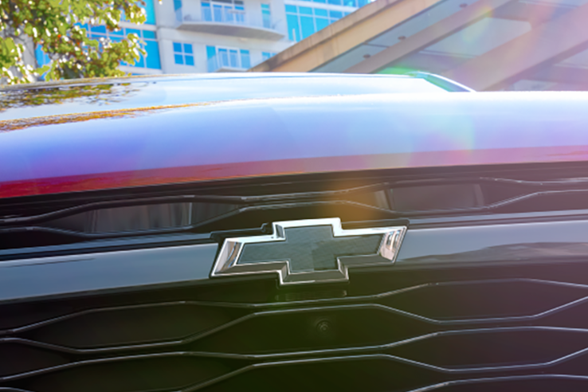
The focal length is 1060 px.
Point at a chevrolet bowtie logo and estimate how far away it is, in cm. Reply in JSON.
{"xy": [309, 251], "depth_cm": 121.2}
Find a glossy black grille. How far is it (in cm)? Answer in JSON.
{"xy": [268, 203], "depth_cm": 124.6}
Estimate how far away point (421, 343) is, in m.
1.258
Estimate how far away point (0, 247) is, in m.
1.241
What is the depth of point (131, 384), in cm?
123.4
